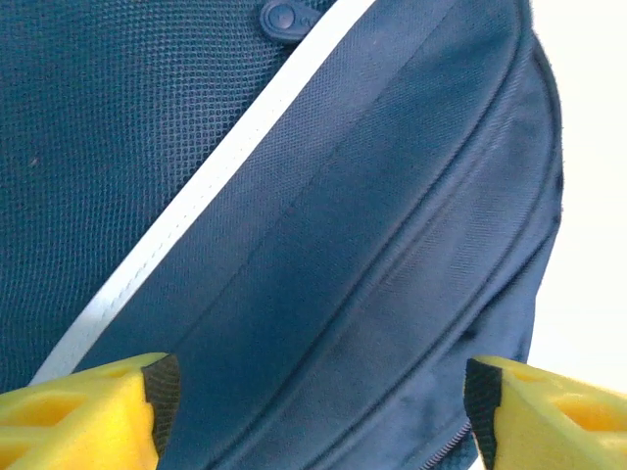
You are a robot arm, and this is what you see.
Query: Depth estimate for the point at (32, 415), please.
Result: About 67 millimeters from the camera.
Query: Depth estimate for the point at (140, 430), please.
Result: About 76 millimeters from the camera.
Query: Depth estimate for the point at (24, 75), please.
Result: About 117 millimeters from the camera.
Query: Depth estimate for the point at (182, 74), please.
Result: About 119 millimeters from the camera.
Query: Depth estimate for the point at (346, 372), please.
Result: About 126 millimeters from the camera.
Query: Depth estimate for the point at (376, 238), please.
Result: About 115 millimeters from the camera.
